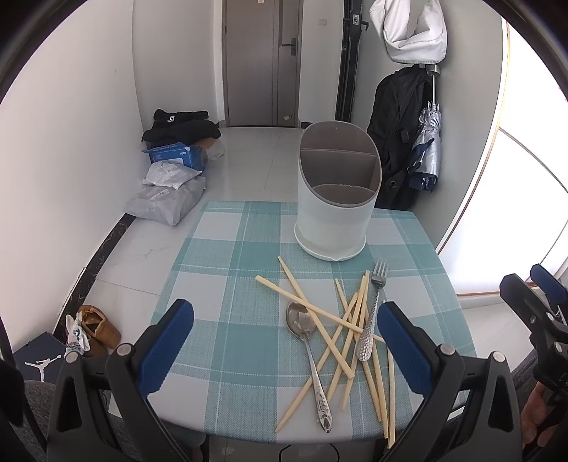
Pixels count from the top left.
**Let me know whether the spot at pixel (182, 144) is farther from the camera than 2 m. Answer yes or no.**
no

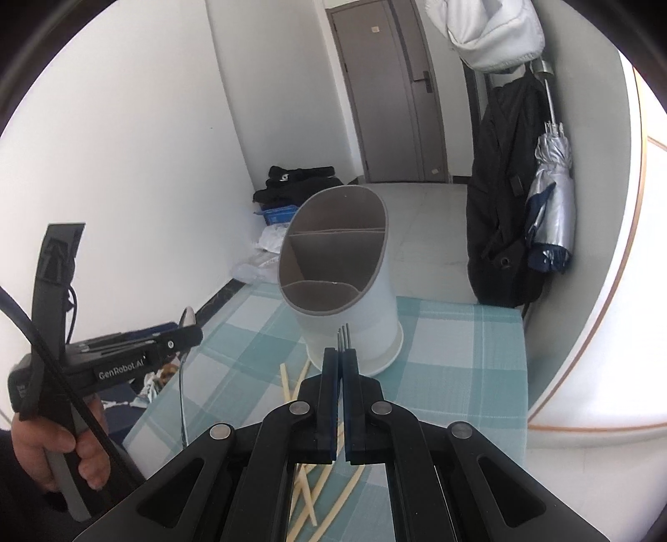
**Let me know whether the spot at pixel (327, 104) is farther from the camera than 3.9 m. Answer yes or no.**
no

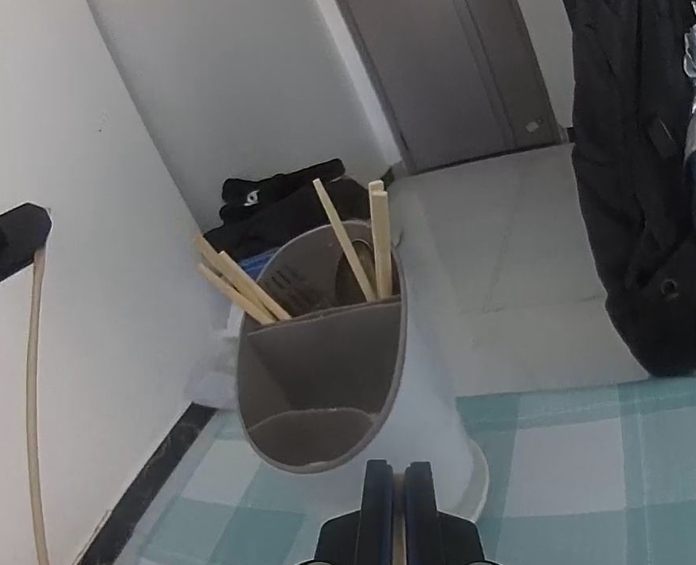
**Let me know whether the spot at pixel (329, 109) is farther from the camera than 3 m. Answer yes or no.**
no

